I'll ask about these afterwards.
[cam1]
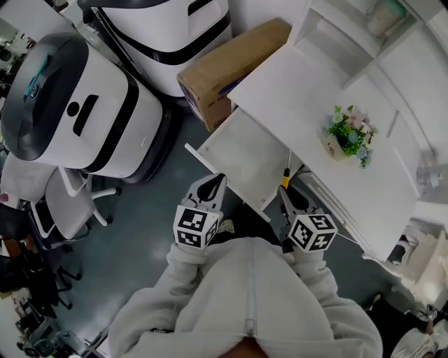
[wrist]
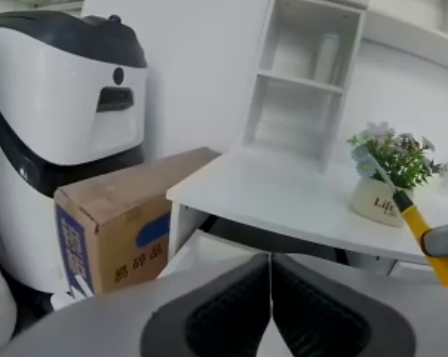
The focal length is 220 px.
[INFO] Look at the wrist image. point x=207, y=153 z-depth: 89.1 cm
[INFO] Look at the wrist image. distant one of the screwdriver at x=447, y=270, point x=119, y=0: Point x=119, y=0
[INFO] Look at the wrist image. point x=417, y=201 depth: 50.7 cm
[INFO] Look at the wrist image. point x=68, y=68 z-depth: 48.2 cm
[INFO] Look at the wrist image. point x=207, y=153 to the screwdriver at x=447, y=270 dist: 82.4 cm
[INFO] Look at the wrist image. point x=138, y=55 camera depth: 71.1 cm
